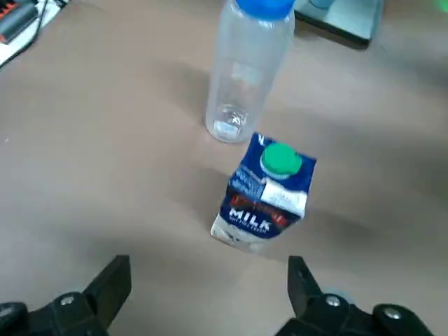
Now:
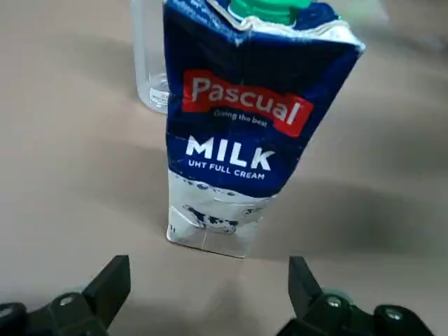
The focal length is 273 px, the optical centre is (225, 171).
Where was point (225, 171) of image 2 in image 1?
[246, 225]
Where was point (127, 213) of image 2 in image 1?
[189, 213]
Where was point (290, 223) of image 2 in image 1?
[291, 239]
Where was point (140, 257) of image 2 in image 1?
[193, 243]
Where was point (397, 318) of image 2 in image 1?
on the gripper
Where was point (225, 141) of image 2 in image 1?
[249, 213]
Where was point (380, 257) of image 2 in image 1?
[346, 275]
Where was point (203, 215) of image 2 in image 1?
[233, 237]
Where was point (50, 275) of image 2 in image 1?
[145, 243]
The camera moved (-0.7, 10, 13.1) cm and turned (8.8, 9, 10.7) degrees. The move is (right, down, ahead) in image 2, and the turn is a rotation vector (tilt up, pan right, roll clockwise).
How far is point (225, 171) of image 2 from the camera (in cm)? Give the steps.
Match in image 1: (246, 225)
Lens distortion: small
Without the rotation = (246, 225) rotated by (-8.8, -9, -10.7) degrees = (217, 269)
Parallax in y = 269 - 171 = 98 px
Pixels from centre = 269 - 171 = 98 px
Depth = (focal length * move down - pixels from centre * move ahead) / parallax = (273 * 10 - 98 * 13.1) / 98 = (2730 - 1283.8) / 98 = 1446.2 / 98 = 14.8 cm
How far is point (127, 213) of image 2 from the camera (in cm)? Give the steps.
Match in image 1: (189, 213)
Lens distortion: small
Without the rotation = (189, 213) rotated by (-8.8, -9, -10.7) degrees = (155, 270)
Parallax in y = 270 - 213 = 57 px
Pixels from centre = 270 - 171 = 99 px
Depth = (focal length * move down - pixels from centre * move ahead) / parallax = (273 * 10 - 99 * 13.1) / 57 = (2730 - 1296.9) / 57 = 1433.1 / 57 = 25.1 cm
